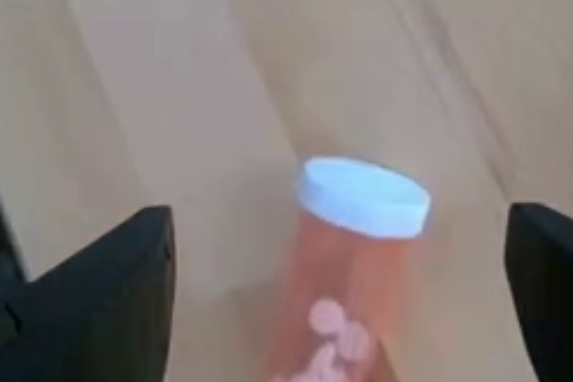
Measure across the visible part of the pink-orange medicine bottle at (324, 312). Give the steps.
Actual span ≈ 2.3 cm
Edges: (283, 302), (387, 328)
Apparent span = √((387 - 283)² + (328 - 302)²) = 107 px
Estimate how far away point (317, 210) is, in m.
0.147
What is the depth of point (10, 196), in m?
0.217
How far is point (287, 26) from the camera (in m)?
0.175
